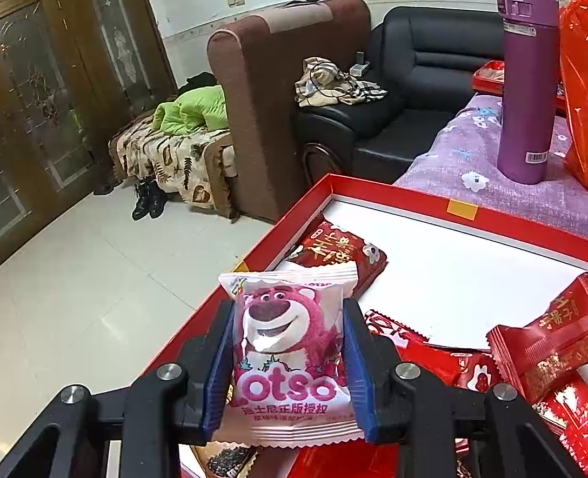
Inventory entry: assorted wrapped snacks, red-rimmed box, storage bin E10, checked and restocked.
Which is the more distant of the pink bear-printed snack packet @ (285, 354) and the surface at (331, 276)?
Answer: The surface at (331, 276).
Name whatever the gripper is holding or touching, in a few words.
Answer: a packet with a pink cartoon bear
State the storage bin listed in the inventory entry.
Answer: The storage bin listed is E10.
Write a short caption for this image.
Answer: Gripper lifting a snack from a box
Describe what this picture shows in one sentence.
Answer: A black gripper holds a small snack packet with a pink cartoon bear on it above a red-rimmed white box of other wrapped snacks, in a room with a black armchair and a tiled floor.
